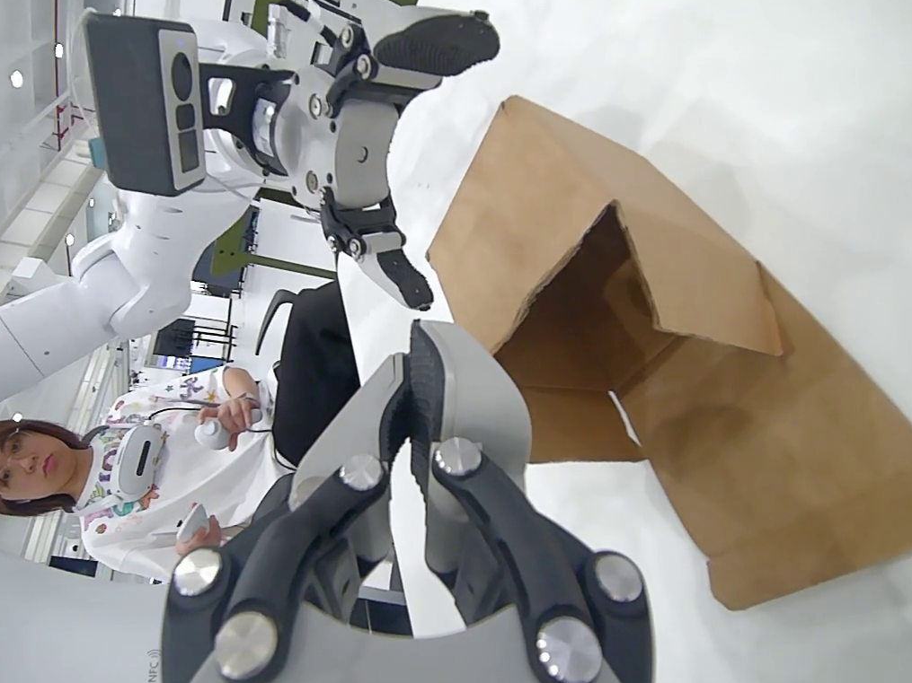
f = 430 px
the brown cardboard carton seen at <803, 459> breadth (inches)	3.7
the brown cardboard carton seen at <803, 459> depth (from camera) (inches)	5.1
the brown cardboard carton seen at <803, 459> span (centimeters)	19.2
